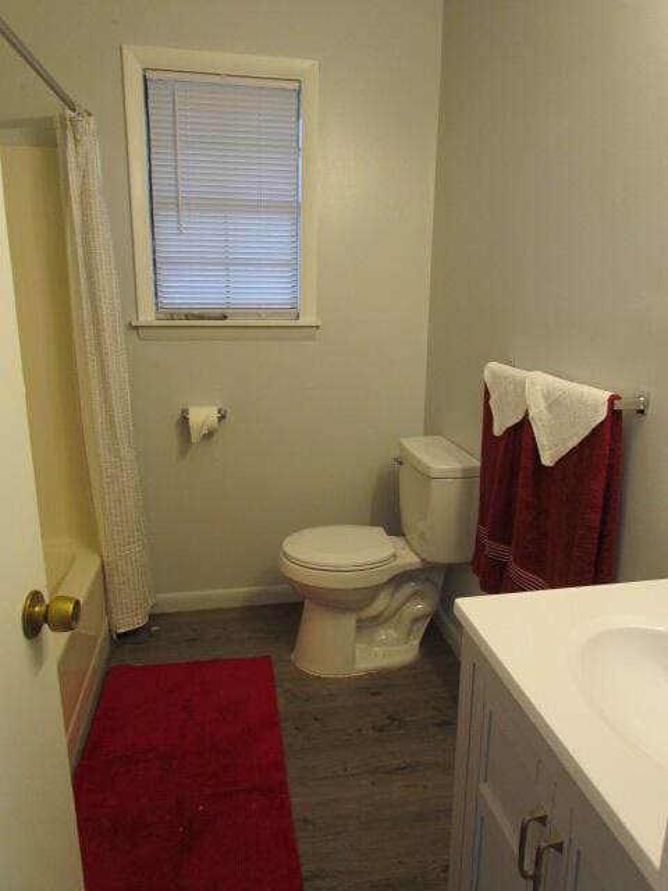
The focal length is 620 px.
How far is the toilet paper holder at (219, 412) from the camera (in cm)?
253.3
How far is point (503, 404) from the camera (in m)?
1.718
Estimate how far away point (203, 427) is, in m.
2.467
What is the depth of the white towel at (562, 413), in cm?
146.7
